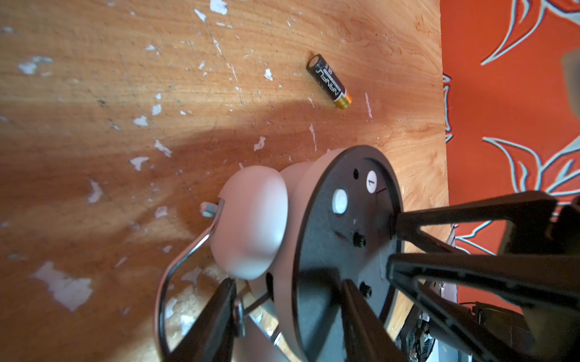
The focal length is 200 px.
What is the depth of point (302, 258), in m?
0.083
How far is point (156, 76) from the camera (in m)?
0.093
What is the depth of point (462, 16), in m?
0.483
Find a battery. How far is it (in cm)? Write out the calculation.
Pixel: (319, 68)
Edge pixels: (311, 59), (348, 106)
Apparent span = sqrt((348 - 311)^2 + (106 - 59)^2) = 60 px
Physical span: about 5.0 cm
Distance from the camera = focal length * physical span / apparent span = 200 * 5.0 / 60 = 16.7 cm
